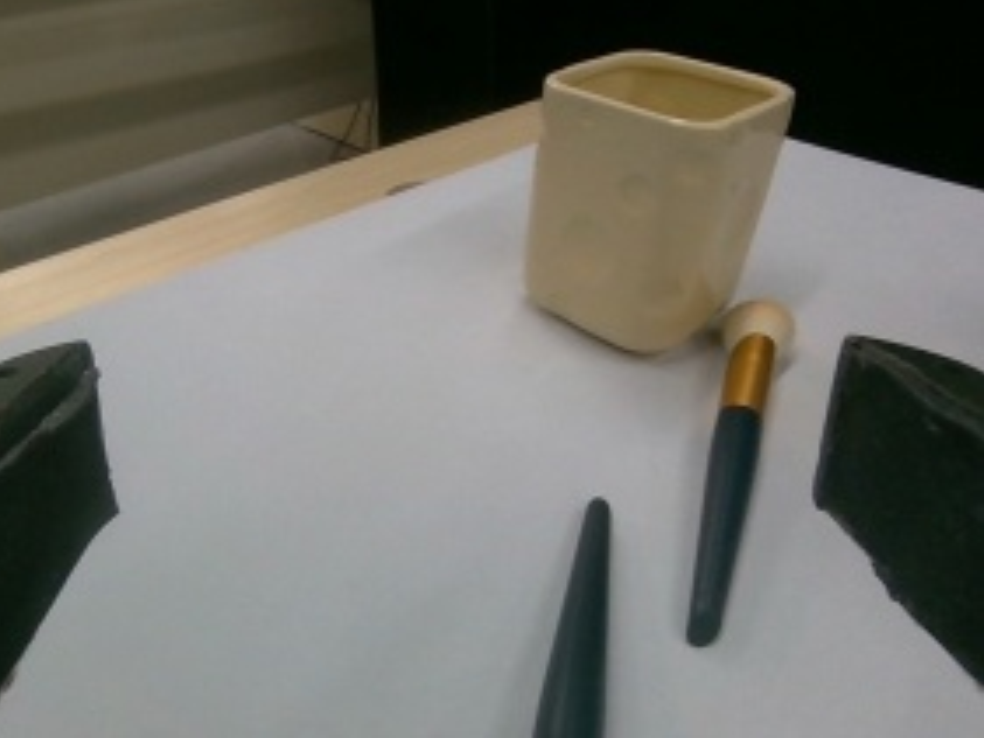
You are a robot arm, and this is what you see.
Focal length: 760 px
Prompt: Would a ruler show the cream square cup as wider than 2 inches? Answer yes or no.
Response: yes

